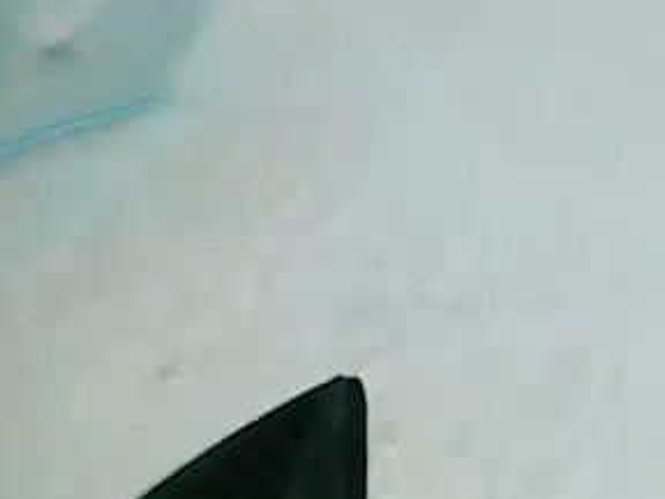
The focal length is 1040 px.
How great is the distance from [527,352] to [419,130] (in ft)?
0.303

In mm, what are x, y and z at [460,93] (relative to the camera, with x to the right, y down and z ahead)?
(49, -60, 396)

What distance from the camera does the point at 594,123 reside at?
1.305ft

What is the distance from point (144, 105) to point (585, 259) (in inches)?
6.64

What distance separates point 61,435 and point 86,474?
1.5 centimetres

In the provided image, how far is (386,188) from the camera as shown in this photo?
0.379 m

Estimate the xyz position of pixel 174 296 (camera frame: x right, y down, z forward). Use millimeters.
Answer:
(-53, 16, 356)

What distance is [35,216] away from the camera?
1.185ft

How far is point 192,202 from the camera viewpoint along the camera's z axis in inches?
14.51

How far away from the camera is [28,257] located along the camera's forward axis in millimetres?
356

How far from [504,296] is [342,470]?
247mm

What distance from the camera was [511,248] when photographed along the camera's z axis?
0.376 metres

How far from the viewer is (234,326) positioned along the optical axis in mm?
355

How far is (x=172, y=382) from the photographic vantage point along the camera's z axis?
0.346m

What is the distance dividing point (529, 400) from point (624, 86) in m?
0.135

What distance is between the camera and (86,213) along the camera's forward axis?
36.3 centimetres

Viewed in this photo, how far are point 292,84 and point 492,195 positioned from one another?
0.085m

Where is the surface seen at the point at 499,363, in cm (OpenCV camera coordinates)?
(5.9, 4.0, 36.0)
